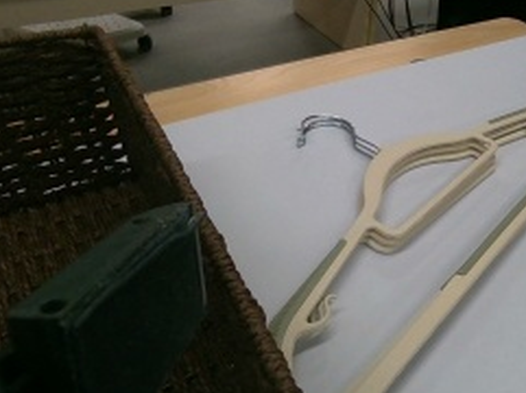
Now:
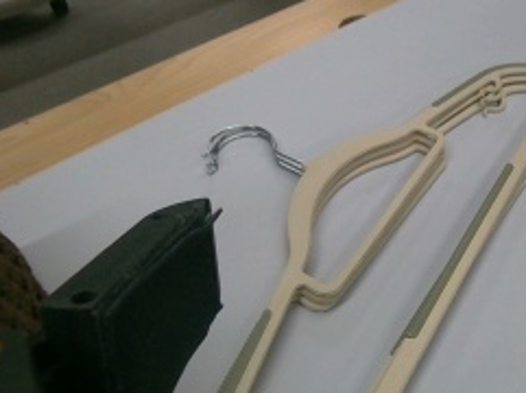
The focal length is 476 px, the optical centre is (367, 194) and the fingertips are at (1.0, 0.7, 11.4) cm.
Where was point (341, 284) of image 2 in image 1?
[405, 232]
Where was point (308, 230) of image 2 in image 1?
[380, 192]
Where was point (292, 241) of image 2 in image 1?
[366, 196]
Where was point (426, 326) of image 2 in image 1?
[472, 271]
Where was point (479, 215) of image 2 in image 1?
[522, 202]
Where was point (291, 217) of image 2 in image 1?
[366, 181]
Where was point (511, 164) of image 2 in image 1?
out of view
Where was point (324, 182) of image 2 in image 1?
[394, 162]
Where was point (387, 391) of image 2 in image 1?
[437, 310]
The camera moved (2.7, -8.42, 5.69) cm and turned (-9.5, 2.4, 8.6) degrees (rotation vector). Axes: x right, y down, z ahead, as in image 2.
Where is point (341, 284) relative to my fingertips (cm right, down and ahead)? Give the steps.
In image 1: (405, 232)
Lens distortion: small
Corrected for the turn = (405, 232) rotated by (9.5, -2.4, -8.6) degrees = (384, 149)
Shift in y = 149 - 284 = -135 px
Pixels from centre = 149 - 194 = -45 px
Depth = (focal length * move down - pixels from centre * move ahead) / shift = (476 * (-8.42) - (-45) * 5.69) / (-135) = (-4007.92 - (-256.05)) / (-135) = -3751.87 / (-135) = 27.8 cm
Right of the camera = (x - centre x) * depth / focal length = (341 - 367) * 27.8 / 476 = -1.5 cm
Down from the camera = (y - centre y) * depth / focal length = (284 - 194) * 27.8 / 476 = 5.3 cm
Offset = (right, down, depth) - fingertips = (-1.5, 5.3, 27.8) - (1.0, 0.7, 11.4) = (-2.5, 4.6, 16.4) cm
If I closed now, would that point be between the fingertips? no
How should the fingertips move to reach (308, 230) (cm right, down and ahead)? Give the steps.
In image 1: (380, 192)
Lens distortion: small
Corrected for the turn = (380, 192) rotated by (9.5, -2.4, -8.6) degrees = (354, 112)
Shift in y = 112 - 230 = -118 px
Pixels from centre = 112 - 194 = -82 px
Depth = (focal length * move down - pixels from centre * move ahead) / shift = (476 * (-8.42) - (-82) * 5.69) / (-118) = (-4007.92 - (-466.58)) / (-118) = -3541.34 / (-118) = 30.0 cm
Right of the camera = (x - centre x) * depth / focal length = (308 - 367) * 30.0 / 476 = -3.7 cm
Down from the camera = (y - centre y) * depth / focal length = (230 - 194) * 30.0 / 476 = 2.3 cm
Offset = (right, down, depth) - fingertips = (-3.7, 2.3, 30.0) - (1.0, 0.7, 11.4) = (-4.7, 1.6, 18.6) cm
If I closed now, would that point be between the fingertips? no
